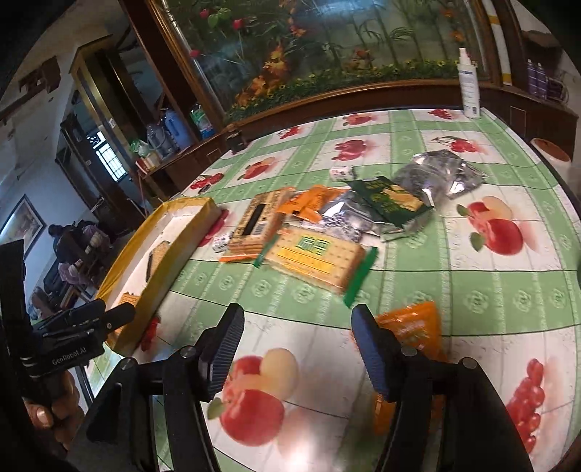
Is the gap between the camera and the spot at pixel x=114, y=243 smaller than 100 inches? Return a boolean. false
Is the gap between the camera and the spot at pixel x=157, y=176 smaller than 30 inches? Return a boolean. false
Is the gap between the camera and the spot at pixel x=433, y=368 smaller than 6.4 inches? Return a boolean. true
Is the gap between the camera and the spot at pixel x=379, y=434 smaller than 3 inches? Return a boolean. false
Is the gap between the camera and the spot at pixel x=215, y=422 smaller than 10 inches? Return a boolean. true
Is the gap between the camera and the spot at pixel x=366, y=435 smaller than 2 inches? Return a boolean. false
